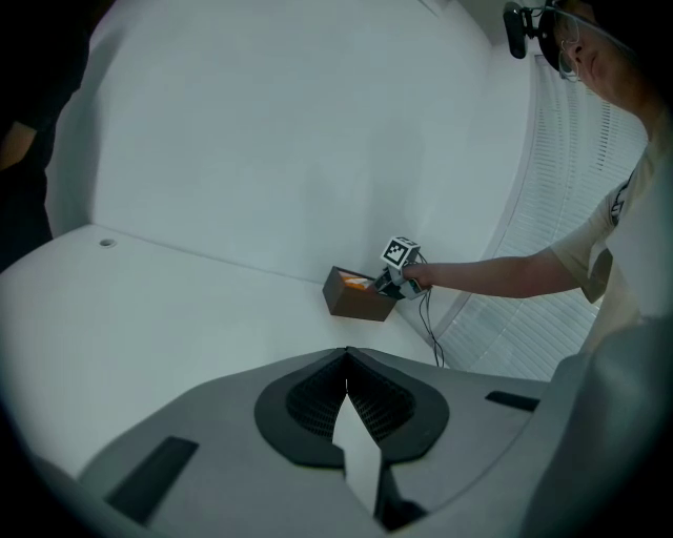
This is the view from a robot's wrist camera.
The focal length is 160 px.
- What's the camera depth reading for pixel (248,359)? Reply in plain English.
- Its depth is about 26.6 centimeters.
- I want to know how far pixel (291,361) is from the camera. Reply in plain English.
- Pixel (291,361) sits about 8.0 centimeters away.
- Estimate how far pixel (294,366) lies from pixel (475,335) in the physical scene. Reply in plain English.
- About 75.6 centimeters.
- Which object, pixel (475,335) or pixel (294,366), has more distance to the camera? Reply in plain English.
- It's pixel (475,335).
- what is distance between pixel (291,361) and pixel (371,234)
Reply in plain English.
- ~57.6 centimeters
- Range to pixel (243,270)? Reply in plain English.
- That's 48.2 centimeters.
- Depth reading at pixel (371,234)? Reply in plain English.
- It's 60.4 centimeters away.
